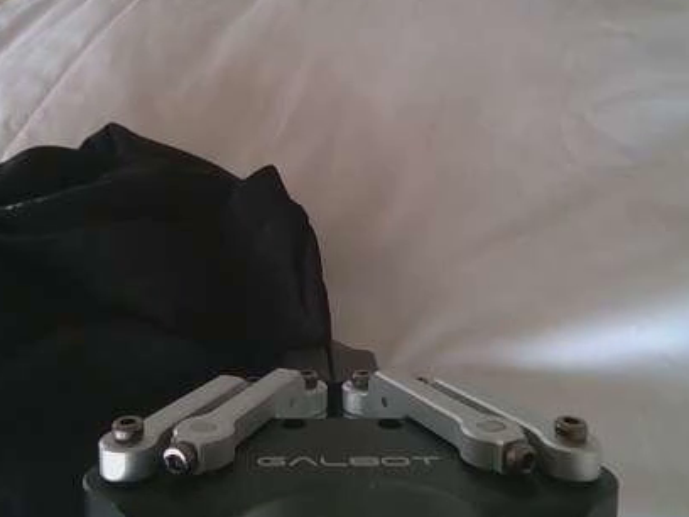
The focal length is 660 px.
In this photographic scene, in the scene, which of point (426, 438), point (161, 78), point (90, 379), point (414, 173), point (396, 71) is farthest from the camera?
point (161, 78)

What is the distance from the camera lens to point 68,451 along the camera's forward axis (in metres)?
0.20

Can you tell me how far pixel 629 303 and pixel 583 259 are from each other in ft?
0.08

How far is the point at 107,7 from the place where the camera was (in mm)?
492

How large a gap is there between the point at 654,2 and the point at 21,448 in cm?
30.4

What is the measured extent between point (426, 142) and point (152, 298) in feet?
0.44

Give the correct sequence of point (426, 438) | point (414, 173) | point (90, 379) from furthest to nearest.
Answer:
point (414, 173) → point (90, 379) → point (426, 438)

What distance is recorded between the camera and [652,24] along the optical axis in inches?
11.18

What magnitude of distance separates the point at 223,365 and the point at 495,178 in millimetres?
127

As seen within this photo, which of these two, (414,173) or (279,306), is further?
(414,173)

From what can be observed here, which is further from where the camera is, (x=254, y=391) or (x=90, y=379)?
(x=90, y=379)

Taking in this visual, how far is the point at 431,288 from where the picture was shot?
0.24 meters

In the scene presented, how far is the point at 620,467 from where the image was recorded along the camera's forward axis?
0.599 ft

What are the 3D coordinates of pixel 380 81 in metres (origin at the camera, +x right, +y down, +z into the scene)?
(0.018, -0.087, 0.321)

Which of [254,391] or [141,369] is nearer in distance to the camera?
[254,391]

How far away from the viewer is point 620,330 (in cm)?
20.9

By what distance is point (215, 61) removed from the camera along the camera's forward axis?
386mm

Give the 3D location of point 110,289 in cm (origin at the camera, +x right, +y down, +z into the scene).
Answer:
(-8.2, 1.1, 22.8)

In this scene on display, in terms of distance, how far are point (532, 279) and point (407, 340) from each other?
0.05 m

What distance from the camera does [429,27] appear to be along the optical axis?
1.094 ft

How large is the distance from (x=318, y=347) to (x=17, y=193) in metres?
0.16

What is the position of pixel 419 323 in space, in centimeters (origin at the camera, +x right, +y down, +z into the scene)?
(2.5, 2.2, 23.1)

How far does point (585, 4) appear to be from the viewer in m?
0.30
